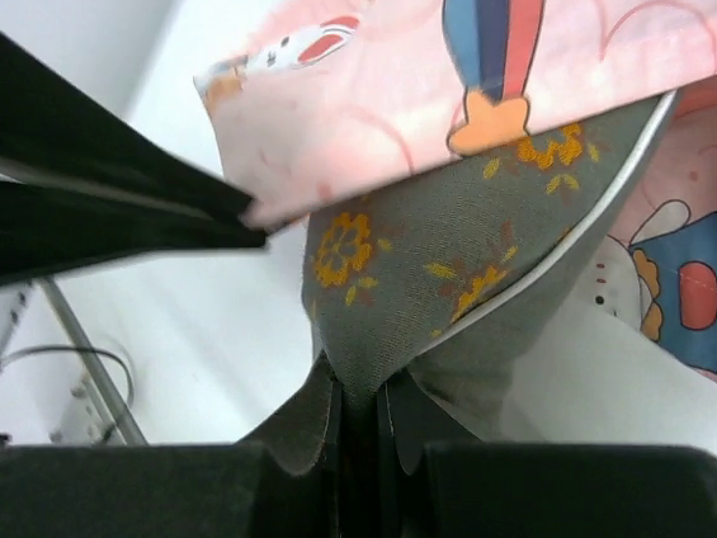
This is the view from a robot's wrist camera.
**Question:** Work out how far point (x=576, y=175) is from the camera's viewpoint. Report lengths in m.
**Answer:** Roughly 0.136 m from the viewpoint.

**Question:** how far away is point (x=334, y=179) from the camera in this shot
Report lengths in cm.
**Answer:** It's about 13.3 cm away.

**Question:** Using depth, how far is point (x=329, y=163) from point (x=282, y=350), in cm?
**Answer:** Around 26.2 cm.

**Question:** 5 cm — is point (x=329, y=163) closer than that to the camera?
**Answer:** Nope.

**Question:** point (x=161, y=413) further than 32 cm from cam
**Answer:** Yep.

